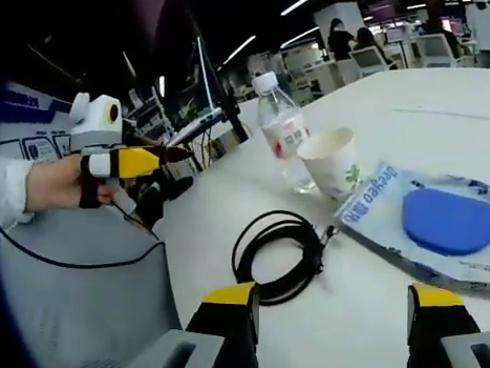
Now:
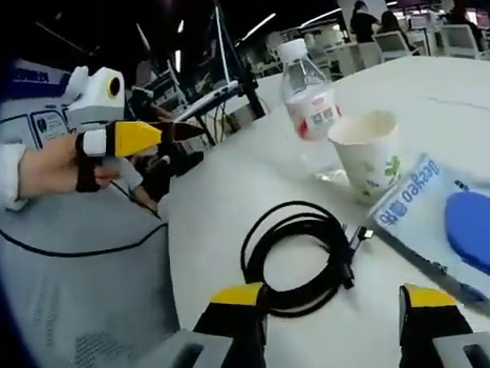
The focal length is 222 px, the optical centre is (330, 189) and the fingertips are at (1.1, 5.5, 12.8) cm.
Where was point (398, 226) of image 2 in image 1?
[360, 223]
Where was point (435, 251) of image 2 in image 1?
[393, 240]
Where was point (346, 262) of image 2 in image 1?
[317, 255]
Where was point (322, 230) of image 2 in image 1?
[298, 233]
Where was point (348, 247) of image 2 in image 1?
[319, 243]
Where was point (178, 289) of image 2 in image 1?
[179, 301]
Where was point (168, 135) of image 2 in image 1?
[163, 158]
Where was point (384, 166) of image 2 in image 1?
[344, 174]
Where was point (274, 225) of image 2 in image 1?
[258, 233]
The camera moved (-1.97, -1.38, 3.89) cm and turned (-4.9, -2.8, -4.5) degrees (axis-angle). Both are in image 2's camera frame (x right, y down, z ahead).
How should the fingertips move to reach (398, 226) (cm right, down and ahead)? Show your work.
Same point in image 1: (360, 223)
Lens distortion: too large to triangulate
Estimated depth ≈ 18.6 cm
Right of the camera ≈ 5.9 cm
Down from the camera ≈ 3.3 cm
Offset = (right, down, depth) - fingertips = (5.9, 3.3, 18.6) - (1.1, 5.5, 12.8) = (4.8, -2.2, 5.8) cm
Between the fingers? no
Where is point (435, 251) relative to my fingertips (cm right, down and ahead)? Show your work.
Same point in image 1: (393, 240)
Lens distortion: too large to triangulate
Estimated depth ≈ 15.6 cm
Right of the camera ≈ 8.3 cm
Down from the camera ≈ 4.9 cm
Offset = (right, down, depth) - fingertips = (8.3, 4.9, 15.6) - (1.1, 5.5, 12.8) = (7.2, -0.6, 2.8) cm
Between the fingers? no
